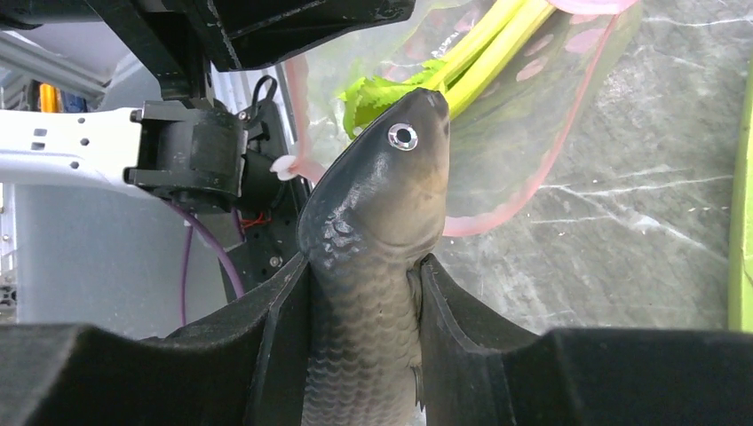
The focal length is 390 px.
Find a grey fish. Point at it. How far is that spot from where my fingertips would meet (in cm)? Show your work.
Where the fingertips would meet: pixel (368, 259), depth ≈ 14.9 cm
Grey fish: pixel (372, 215), depth ≈ 12.1 cm
Forward = object depth − fingertip depth = 12.1 − 14.9 = -2.8 cm
Right of the fingertips ≈ 0.2 cm
Down from the fingertips ≈ -1.7 cm
Total distance = √(forward² + right² + down²) = √((-2.8)² + 0.2² + (-1.7)²) = 3.3 cm
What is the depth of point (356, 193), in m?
0.122
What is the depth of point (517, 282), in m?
0.319
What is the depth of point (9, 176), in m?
0.280
